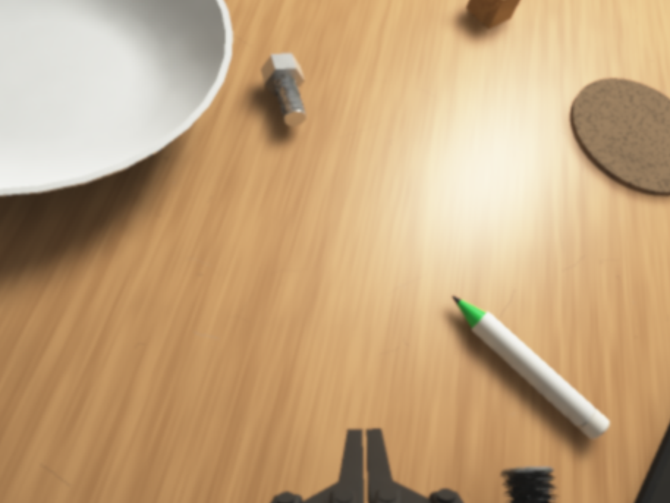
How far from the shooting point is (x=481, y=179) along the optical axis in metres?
0.286

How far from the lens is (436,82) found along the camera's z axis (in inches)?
12.43

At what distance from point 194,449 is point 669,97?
35.3cm

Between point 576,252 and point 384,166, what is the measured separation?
0.360ft

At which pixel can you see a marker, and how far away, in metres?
[534,370], 0.226 metres

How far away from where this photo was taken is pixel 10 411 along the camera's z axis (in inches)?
7.87

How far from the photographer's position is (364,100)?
0.985ft

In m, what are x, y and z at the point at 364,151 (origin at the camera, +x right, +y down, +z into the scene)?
(0.016, -0.053, 0.283)

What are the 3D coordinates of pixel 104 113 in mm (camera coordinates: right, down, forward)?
(-111, -66, 265)

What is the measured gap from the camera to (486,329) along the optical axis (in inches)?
9.15

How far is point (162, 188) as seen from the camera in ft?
0.835

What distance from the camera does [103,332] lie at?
219mm

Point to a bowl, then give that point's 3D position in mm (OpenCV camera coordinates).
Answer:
[43,50], at (-146, -101, 278)

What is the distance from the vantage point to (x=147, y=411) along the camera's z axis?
0.206m

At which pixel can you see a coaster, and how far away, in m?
[638,137], 0.314 m
